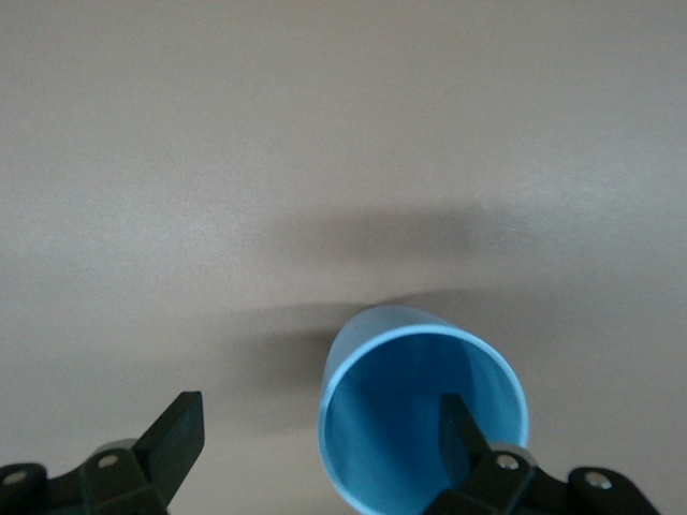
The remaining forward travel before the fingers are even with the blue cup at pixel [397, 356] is 0.083 meters.
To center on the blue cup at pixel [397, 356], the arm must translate right.
